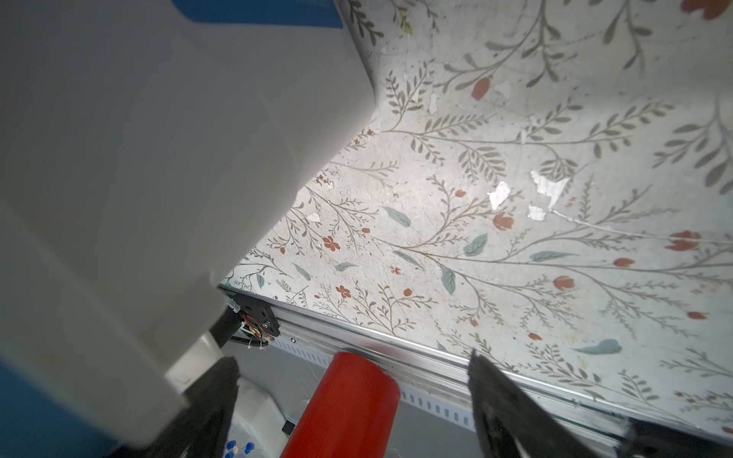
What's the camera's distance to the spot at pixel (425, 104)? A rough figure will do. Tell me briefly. Estimated at 16 cm.
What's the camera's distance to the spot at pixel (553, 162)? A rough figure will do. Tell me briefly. 14 cm, roughly.
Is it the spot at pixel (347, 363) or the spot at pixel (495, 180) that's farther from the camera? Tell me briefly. The spot at pixel (347, 363) is more distant.
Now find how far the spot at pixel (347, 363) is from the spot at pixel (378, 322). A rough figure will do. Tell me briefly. They're about 9 cm apart.
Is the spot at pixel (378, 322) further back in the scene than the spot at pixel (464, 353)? Yes.
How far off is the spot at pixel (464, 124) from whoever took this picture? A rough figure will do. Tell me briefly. 15 cm.
